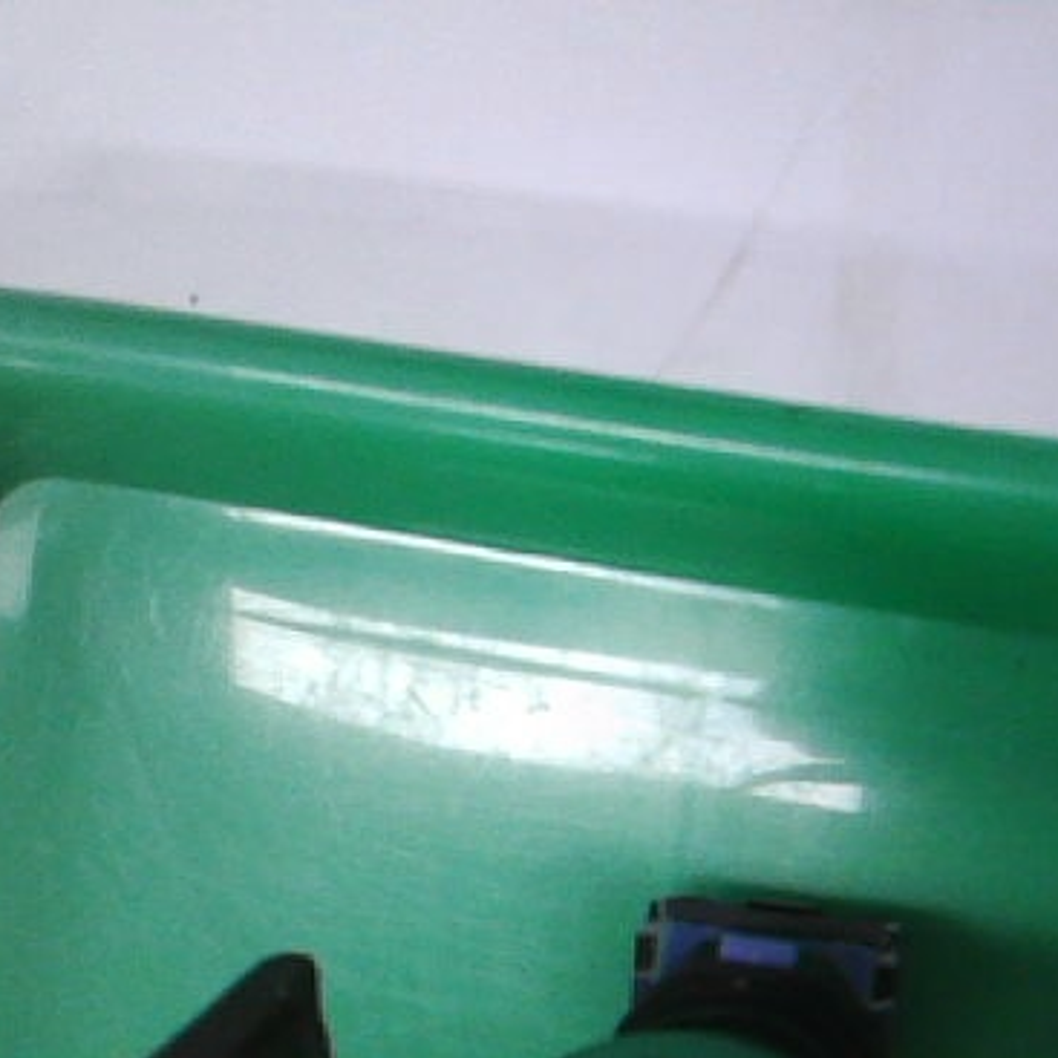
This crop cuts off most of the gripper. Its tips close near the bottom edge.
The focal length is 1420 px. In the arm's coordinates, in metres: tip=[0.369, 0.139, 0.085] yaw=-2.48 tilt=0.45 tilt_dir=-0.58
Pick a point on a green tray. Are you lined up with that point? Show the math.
Green tray: at (1010, 693)
Spot straight below the gripper: (734, 1048)
Offset right in the picture ~ 0.026 m
Offset up in the picture ~ 0.032 m
Picture right, in the arm's axes = (cos(yaw), sin(yaw)) = (cos(-2.48), sin(-2.48)) = (-0.789, -0.614)
Picture up, in the arm's axes = (-sin(yaw), cos(yaw)) = (0.614, -0.789)
Move = offset right * picture right + offset up * picture up = 0.026 * (-0.789, -0.614) + 0.032 * (0.614, -0.789) = (-0.001, -0.041) m
New position = tip + move = (0.369, 0.139) + (-0.001, -0.041) = (0.368, 0.098) m
Distance to move = sqrt((-0.001)**2 + (-0.041)**2) = 0.041 m
Lined up (within 0.02 m)? 0.041 >= 0.02, so no
